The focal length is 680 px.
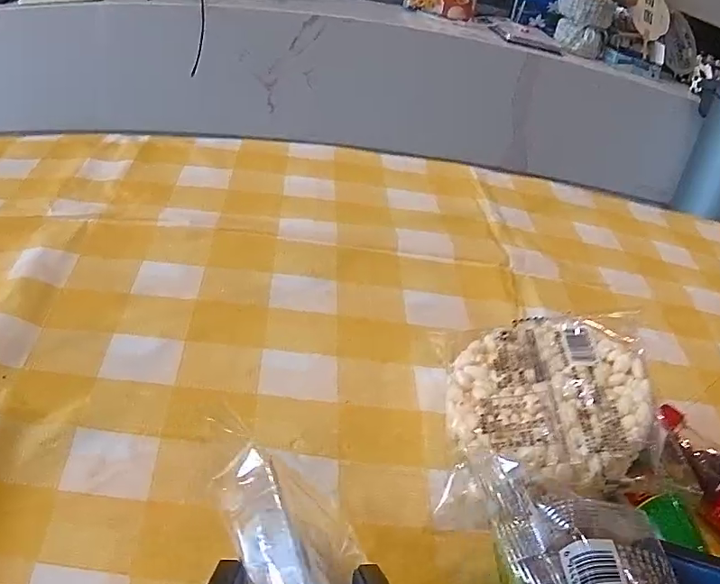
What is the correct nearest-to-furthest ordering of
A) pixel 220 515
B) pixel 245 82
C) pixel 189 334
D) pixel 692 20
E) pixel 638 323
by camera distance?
1. pixel 220 515
2. pixel 189 334
3. pixel 638 323
4. pixel 245 82
5. pixel 692 20

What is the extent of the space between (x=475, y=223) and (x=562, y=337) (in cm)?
15.3

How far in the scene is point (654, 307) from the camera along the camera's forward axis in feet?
1.188

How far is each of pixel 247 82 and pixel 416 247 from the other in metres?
1.137

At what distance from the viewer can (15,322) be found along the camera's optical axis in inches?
10.25

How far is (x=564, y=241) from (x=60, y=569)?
33.4 centimetres

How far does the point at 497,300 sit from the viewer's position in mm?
333

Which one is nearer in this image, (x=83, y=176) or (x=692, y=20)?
(x=83, y=176)

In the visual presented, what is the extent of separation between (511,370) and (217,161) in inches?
9.72

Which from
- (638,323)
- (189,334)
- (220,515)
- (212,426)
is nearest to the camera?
(220,515)

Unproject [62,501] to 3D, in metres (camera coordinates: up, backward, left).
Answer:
(-0.066, -0.195, 0.097)

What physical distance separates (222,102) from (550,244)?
45.07 inches

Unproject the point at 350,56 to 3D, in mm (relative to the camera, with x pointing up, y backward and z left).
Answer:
(504, -1372, 13)

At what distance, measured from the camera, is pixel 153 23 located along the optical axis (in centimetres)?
127.9

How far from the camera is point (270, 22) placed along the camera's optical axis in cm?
131.2

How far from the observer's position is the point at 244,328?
0.927 feet

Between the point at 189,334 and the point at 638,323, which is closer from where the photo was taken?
the point at 189,334

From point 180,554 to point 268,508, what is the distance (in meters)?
0.070

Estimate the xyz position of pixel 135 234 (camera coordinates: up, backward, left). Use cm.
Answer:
(3.2, -33.1, 11.3)

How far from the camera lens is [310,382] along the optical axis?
26.2cm

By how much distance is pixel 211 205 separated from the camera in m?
0.366

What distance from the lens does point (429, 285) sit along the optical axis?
33.3cm
